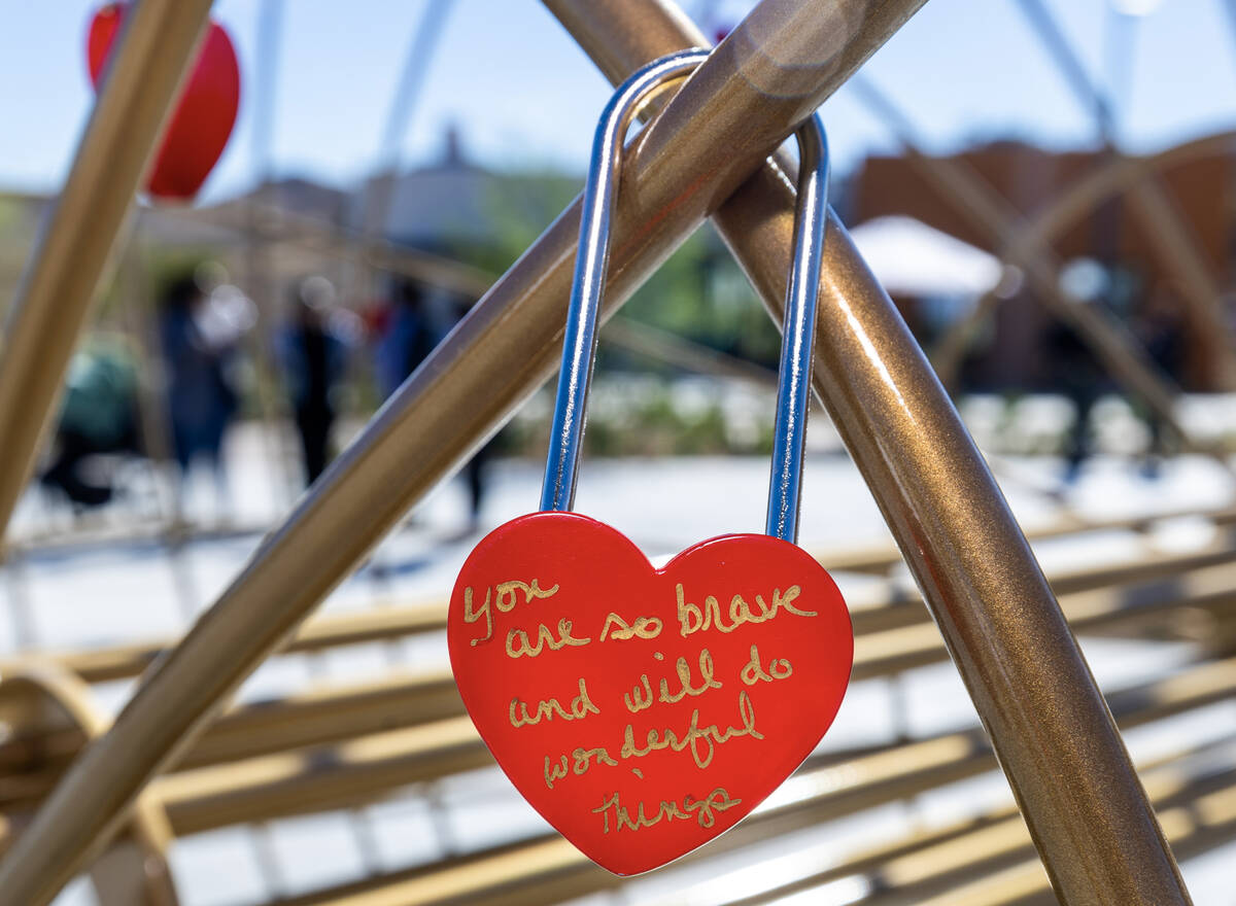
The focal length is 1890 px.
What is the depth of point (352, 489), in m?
0.337
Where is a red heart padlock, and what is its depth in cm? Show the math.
Location: (645, 638)
Edges: (626, 873), (700, 50)
Apparent size = sqrt((700 - 626)**2 + (873 - 50)**2) = 826 px
Actual size ~ 14.2 cm
Depth = focal length * actual size / apparent size = 1890 * 14.2 / 826 = 32.5 cm
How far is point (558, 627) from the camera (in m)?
0.325
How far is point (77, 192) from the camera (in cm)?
35.9
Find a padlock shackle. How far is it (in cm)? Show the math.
Location: (595, 287)
Edges: (678, 54), (766, 531)
Apparent size = sqrt((766 - 678)**2 + (531 - 54)**2) = 485 px
Actual size ~ 8.4 cm
Depth = focal length * actual size / apparent size = 1890 * 8.4 / 485 = 32.7 cm
